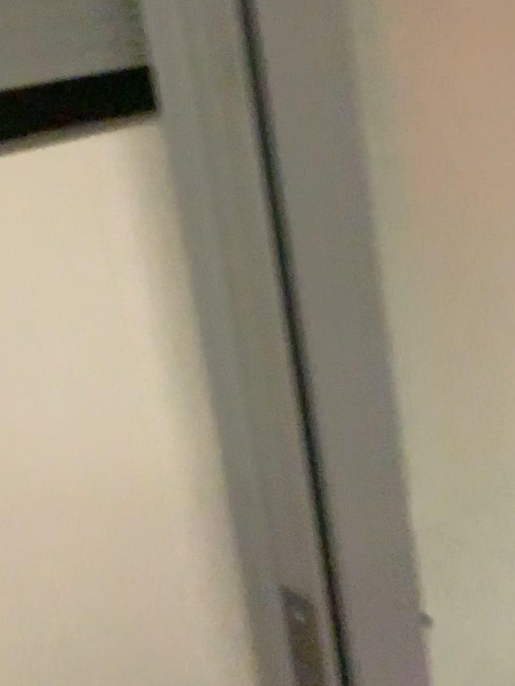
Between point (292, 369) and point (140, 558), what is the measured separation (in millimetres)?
211

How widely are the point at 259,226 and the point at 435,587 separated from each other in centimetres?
50

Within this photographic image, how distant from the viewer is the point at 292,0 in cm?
52

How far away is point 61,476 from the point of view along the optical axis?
678 millimetres

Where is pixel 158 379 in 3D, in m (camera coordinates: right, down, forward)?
(-0.07, 0.02, 0.70)

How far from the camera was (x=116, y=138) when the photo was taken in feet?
2.13

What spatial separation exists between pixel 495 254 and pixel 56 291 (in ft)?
1.38

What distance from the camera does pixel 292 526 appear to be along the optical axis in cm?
64

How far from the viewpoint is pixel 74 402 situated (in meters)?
0.67

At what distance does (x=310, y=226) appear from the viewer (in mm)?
561

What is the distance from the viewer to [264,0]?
0.52 m

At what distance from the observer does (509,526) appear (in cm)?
98

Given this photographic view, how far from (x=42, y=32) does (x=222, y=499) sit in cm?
33

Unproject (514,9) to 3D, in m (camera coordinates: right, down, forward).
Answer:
(0.22, -0.28, 0.82)

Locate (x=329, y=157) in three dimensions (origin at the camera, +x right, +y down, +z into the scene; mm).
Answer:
(41, -106, 559)

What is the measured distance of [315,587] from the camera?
2.11 feet
